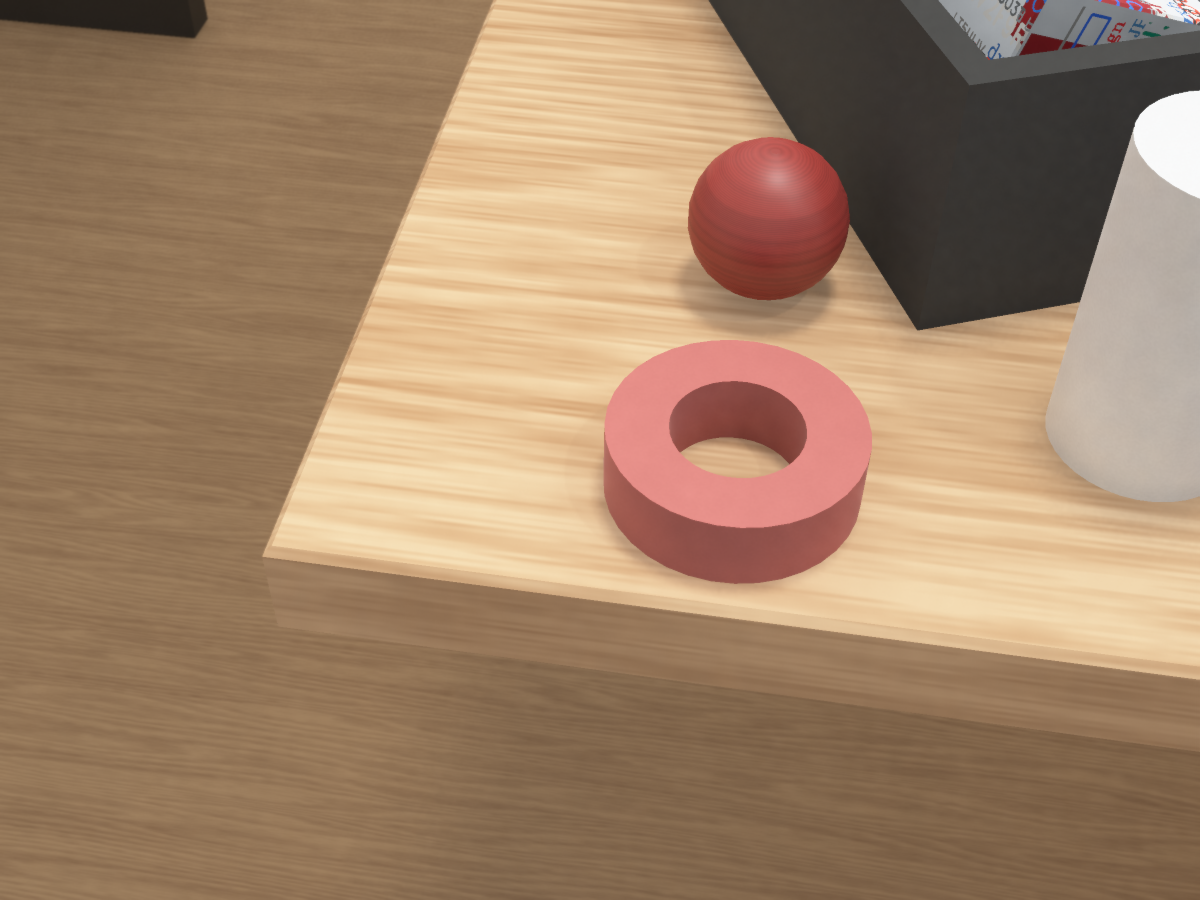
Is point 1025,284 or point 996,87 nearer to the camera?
point 996,87

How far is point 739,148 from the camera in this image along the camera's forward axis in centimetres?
39.1

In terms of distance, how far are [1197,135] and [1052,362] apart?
87 mm

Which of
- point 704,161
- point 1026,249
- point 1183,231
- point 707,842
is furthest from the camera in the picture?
point 707,842

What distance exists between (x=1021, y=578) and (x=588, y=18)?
26.7 centimetres

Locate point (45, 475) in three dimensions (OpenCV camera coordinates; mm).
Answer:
(-457, 21, 1240)

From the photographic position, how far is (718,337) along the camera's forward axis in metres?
0.400

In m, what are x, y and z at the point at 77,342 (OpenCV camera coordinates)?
(-0.470, -0.097, 1.356)

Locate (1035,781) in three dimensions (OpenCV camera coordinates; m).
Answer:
(0.302, 0.230, 1.046)

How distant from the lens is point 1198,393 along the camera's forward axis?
1.097ft

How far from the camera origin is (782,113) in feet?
1.553

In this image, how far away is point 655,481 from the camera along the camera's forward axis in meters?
0.336

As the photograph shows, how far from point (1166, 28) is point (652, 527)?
215 mm

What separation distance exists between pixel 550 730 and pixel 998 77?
784mm

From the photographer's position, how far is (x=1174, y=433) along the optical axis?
343 millimetres

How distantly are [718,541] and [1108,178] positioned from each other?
0.145 m

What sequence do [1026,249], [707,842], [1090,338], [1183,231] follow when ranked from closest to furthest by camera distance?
[1183,231] < [1090,338] < [1026,249] < [707,842]

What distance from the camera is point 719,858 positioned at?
1.001 meters

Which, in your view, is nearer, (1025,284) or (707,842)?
(1025,284)

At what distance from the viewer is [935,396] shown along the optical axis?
385mm

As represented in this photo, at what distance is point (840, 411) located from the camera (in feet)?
1.157

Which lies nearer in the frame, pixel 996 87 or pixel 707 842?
pixel 996 87

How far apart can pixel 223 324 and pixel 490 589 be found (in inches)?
42.96
